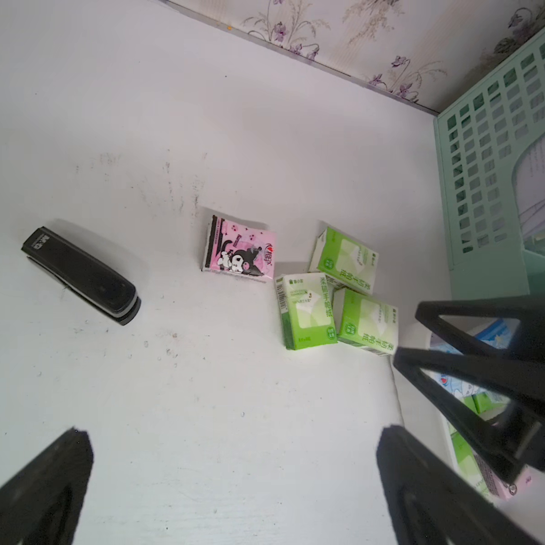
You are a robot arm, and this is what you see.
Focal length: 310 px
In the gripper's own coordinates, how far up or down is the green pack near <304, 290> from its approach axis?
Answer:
down by 7.8 cm
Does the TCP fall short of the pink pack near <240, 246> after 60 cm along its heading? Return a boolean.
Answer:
false
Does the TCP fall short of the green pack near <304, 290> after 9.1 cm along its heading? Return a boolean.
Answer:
true
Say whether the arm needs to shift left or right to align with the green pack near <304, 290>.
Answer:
right
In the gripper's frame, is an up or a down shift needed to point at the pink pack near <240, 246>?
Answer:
down
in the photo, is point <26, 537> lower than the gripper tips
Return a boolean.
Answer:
true
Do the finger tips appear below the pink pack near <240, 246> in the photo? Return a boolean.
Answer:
true
